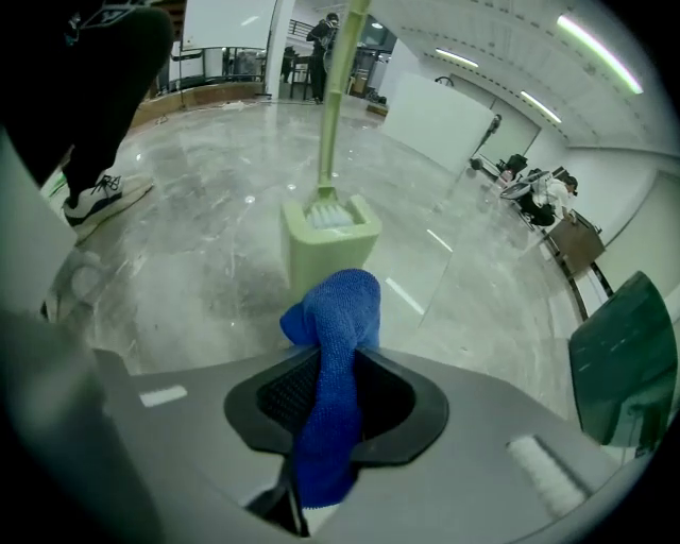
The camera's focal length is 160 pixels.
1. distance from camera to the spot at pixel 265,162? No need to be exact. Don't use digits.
forty centimetres
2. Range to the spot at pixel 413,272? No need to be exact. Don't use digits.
twenty-eight centimetres
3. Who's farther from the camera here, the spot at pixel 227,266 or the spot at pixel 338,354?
the spot at pixel 227,266
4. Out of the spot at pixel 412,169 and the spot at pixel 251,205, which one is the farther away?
the spot at pixel 412,169
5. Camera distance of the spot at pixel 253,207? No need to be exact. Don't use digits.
twenty-eight centimetres
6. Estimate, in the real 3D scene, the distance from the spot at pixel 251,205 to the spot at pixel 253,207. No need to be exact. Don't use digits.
one centimetre
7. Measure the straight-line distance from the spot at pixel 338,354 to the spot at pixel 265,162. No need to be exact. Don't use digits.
fifty-two centimetres
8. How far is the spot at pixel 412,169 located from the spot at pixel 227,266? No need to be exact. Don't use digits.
eighty-four centimetres
